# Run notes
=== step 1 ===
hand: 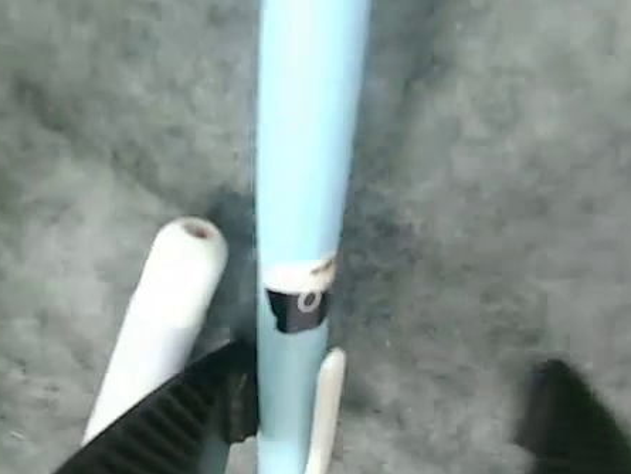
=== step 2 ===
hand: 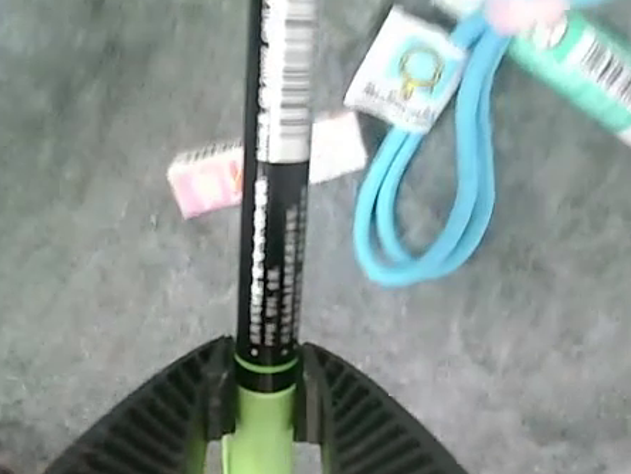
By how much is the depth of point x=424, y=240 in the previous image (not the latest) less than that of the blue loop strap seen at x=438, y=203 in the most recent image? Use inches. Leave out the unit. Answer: 4.4
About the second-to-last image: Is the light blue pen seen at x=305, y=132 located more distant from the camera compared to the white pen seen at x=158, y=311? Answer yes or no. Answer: No.
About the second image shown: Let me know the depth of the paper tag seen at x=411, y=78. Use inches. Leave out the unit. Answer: 7.7
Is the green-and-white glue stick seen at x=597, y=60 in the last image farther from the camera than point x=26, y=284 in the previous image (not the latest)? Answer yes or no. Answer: Yes.
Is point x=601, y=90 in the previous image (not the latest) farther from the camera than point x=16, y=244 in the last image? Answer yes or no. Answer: No.
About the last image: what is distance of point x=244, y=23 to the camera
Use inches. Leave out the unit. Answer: 7.6
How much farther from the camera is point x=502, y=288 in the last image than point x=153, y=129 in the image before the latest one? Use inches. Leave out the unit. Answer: 5.1
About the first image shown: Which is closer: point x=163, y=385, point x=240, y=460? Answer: point x=163, y=385
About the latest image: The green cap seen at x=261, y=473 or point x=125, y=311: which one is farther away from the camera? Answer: point x=125, y=311
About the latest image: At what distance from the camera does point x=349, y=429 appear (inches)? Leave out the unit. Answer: 4.1
